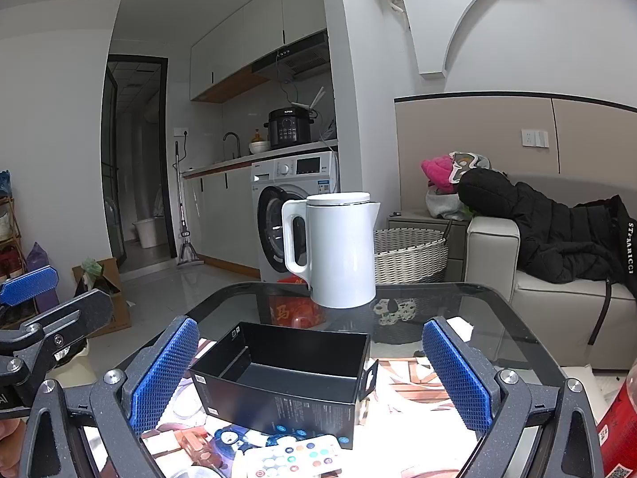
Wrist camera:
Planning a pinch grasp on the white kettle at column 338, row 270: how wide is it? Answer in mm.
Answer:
Roughly 195 millimetres.
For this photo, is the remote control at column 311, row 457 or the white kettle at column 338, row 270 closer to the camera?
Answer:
The remote control.
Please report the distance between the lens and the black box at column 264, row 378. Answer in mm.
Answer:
Roughly 330 millimetres.
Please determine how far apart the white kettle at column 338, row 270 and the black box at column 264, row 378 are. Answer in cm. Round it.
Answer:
Roughly 27 centimetres.
